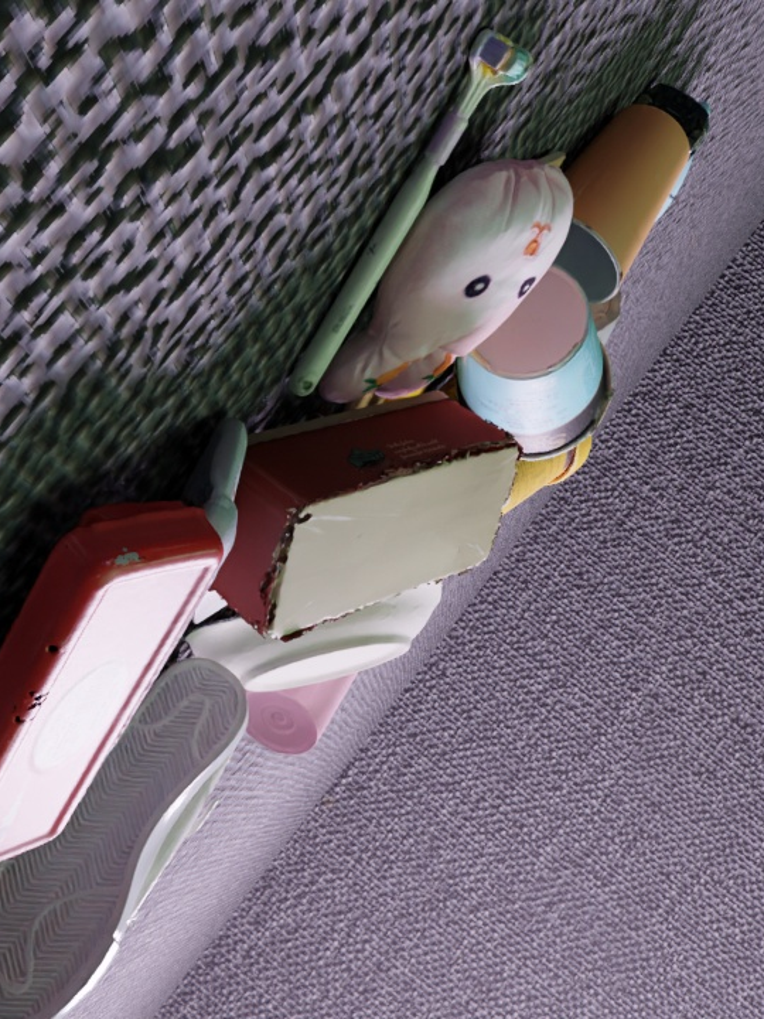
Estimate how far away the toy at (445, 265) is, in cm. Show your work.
Opposite edges: (536, 159), (386, 398)
Actual size ≈ 14.4 cm
Apparent size = √((536 - 386)² + (398 - 159)²) = 282 px
Focal length ≈ 1300 px
Depth = focal length × actual size / apparent size = 1300 × 14.4 / 282 = 66.4 cm
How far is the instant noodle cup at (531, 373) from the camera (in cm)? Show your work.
Opposite edges: (463, 403), (581, 287)
Actual size ≈ 10.4 cm
Apparent size = √((581 - 463)² + (403 - 287)²) = 165 px
Depth = focal length × actual size / apparent size = 1300 × 10.4 / 165 = 81.9 cm
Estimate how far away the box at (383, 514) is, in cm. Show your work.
Opposite edges: (232, 545), (515, 473)
Actual size ≈ 14.8 cm
Apparent size = √((515 - 232)² + (545 - 473)²) = 292 px
Depth = focal length × actual size / apparent size = 1300 × 14.8 / 292 = 65.9 cm
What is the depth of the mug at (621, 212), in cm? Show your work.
Opposite edges: (664, 108), (566, 271)
Actual size ≈ 12.5 cm
Apparent size = √((664 - 566)² + (271 - 108)²) = 190 px
Depth = focal length × actual size / apparent size = 1300 × 12.5 / 190 = 85.5 cm
